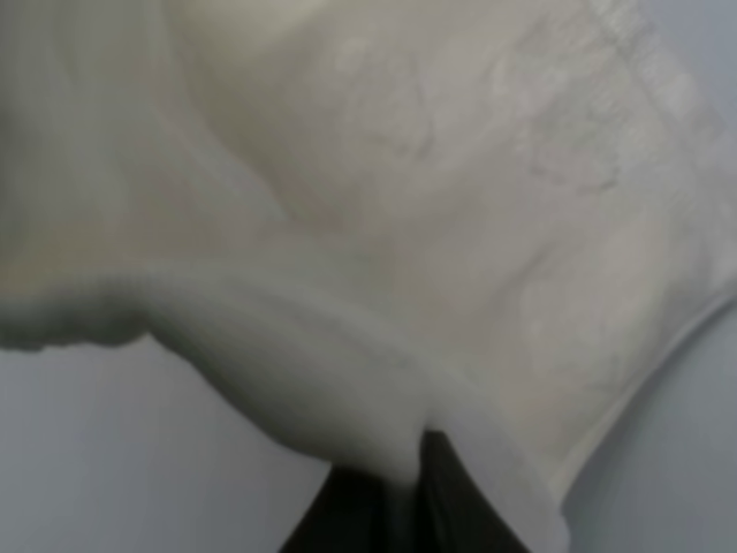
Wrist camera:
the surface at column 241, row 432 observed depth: 20.5 centimetres
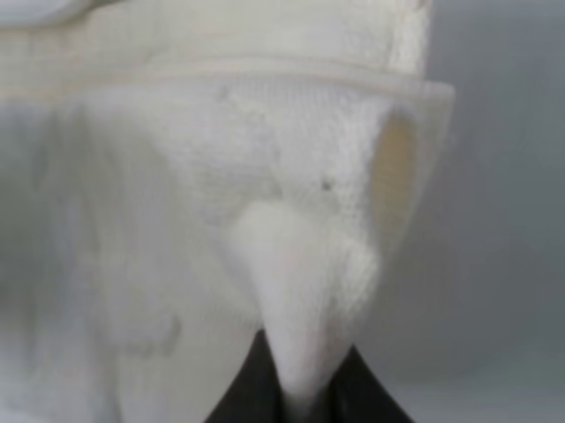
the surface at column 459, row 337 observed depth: 17.9 centimetres
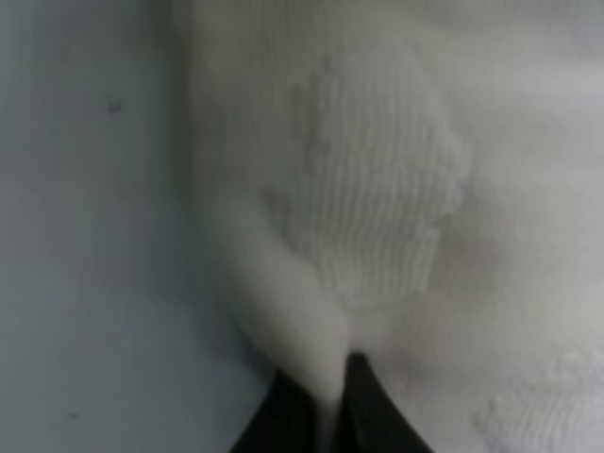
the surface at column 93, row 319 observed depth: 11.9 centimetres
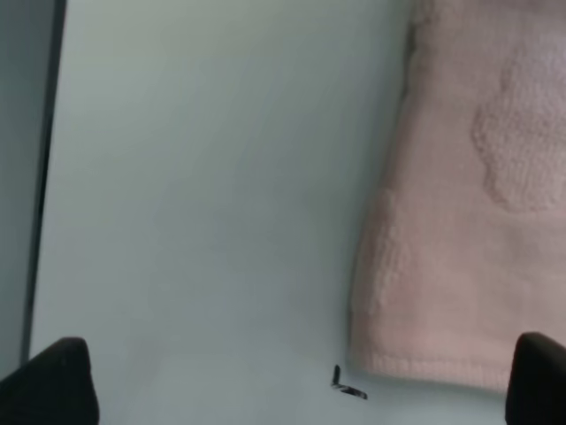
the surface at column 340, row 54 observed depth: 15.9 centimetres
